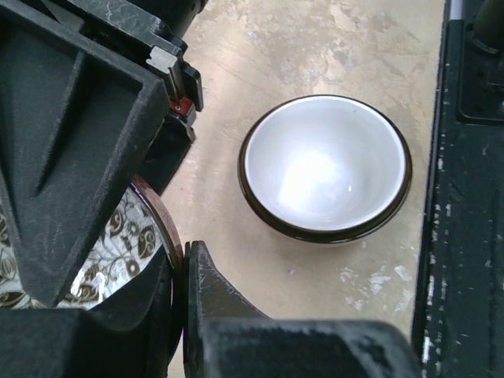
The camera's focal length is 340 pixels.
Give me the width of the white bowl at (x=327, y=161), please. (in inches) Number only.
4.8

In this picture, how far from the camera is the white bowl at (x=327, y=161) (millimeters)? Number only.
287

